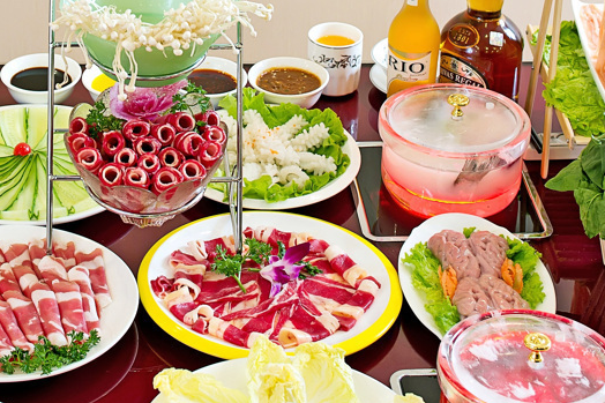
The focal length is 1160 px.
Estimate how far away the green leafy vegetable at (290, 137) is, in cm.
269.5
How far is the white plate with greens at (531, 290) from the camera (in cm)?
228.5
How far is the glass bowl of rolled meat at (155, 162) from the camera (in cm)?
208.8
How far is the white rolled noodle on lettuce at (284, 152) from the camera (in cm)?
262.7
